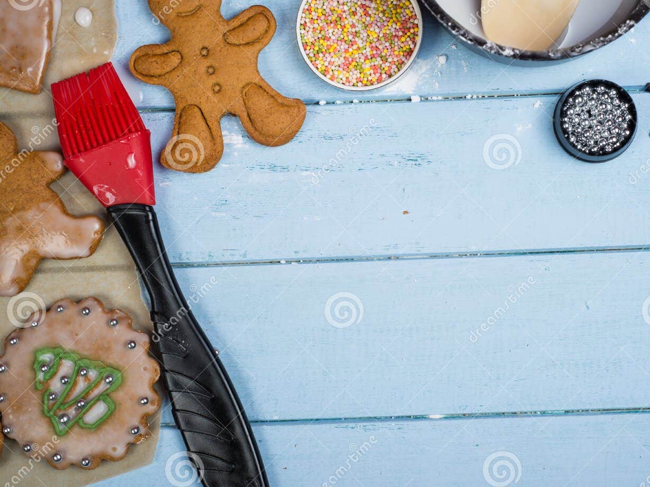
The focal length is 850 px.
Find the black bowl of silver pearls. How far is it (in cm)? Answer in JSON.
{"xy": [595, 120], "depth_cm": 39.0}
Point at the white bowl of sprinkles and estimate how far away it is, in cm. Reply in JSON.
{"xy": [359, 32], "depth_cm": 39.1}
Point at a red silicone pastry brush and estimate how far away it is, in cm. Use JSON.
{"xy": [177, 330], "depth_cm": 39.3}
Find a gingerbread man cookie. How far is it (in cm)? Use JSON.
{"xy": [211, 69], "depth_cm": 39.3}
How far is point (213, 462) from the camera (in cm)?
39.4
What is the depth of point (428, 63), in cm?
40.0
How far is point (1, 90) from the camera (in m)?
0.404
